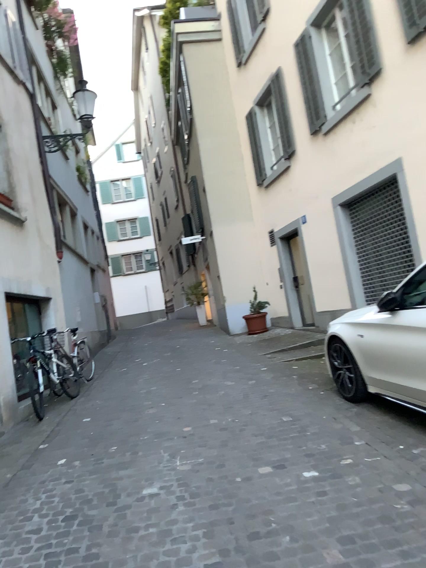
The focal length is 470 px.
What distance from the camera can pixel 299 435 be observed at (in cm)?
387

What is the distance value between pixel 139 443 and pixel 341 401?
1.97 m

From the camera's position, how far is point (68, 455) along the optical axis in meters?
4.14

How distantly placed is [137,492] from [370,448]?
168 centimetres

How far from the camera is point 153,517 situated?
283 centimetres

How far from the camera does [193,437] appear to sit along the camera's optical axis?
419 centimetres

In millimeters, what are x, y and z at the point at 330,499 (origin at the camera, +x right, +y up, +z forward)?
(696, -1298, 2756)

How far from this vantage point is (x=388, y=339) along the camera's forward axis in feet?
11.9

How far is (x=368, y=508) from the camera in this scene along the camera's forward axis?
8.55 feet

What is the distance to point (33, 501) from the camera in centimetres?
330

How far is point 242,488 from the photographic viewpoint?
3.05 m

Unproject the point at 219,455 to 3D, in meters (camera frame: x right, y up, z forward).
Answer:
(0.06, -1.39, 3.68)

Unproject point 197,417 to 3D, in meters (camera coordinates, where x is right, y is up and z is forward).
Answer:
(-0.15, -1.42, 4.78)

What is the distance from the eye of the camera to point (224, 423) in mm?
4445
